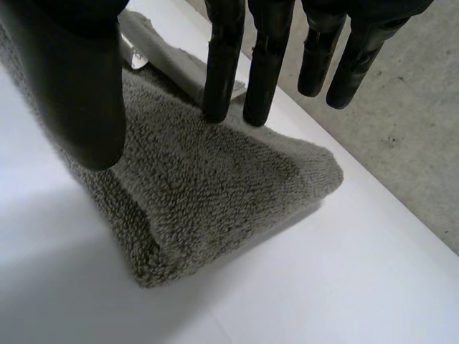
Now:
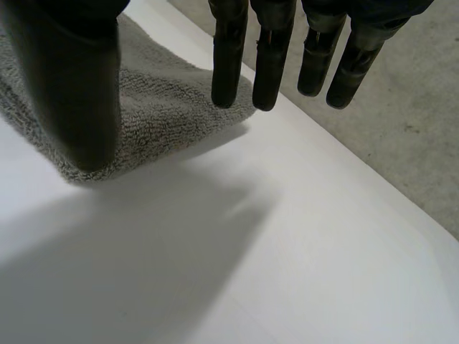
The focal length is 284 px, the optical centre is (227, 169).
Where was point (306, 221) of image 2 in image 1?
[384, 323]
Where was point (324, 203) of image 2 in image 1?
[402, 298]
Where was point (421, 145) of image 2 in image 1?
out of view
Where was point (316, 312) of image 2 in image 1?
out of view
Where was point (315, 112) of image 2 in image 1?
[384, 175]
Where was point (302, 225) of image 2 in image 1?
[380, 329]
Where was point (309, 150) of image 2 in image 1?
[380, 224]
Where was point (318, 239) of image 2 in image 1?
out of view
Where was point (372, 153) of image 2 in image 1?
[451, 230]
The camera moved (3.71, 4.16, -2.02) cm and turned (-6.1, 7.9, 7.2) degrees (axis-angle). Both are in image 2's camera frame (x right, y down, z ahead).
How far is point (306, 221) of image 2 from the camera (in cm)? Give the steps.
Same point in image 1: (384, 323)
Lens distortion: small
Corrected for the turn = (384, 323) rotated by (6.1, -7.9, -7.2) degrees = (345, 262)
Shift in y = 262 - 221 = 41 px
Pixels from centre = 262 - 169 = 93 px
Depth = (focal length * move down - pixels from centre * move ahead) / shift = (284 * 4.16 - 93 * (-2.02)) / 41 = (1181.44 - (-187.86)) / 41 = 1369.3 / 41 = 33.4 cm
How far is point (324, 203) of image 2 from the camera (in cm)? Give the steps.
Same point in image 1: (402, 298)
Lens distortion: small
Corrected for the turn = (402, 298) rotated by (6.1, -7.9, -7.2) degrees = (358, 238)
Shift in y = 238 - 203 = 35 px
Pixels from centre = 238 - 169 = 69 px
Depth = (focal length * move down - pixels from centre * move ahead) / shift = (284 * 4.16 - 69 * (-2.02)) / 35 = (1181.44 - (-139.38)) / 35 = 1320.82 / 35 = 37.7 cm
